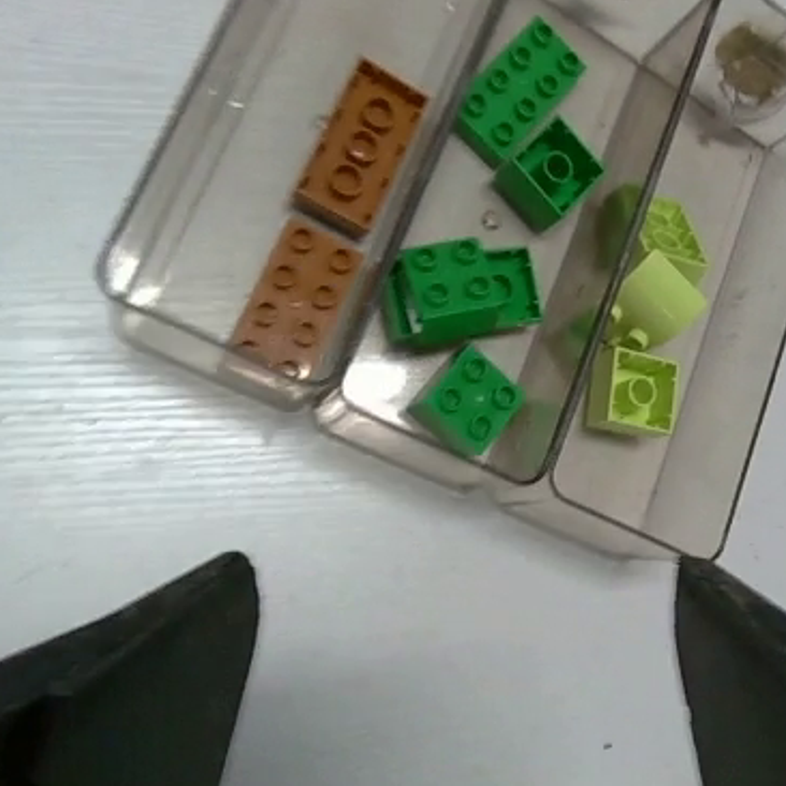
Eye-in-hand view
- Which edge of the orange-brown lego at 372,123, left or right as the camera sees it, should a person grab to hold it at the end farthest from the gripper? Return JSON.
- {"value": "left"}
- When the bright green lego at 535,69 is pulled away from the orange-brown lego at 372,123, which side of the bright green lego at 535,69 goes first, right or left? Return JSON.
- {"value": "right"}
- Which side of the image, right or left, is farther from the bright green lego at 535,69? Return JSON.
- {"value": "left"}
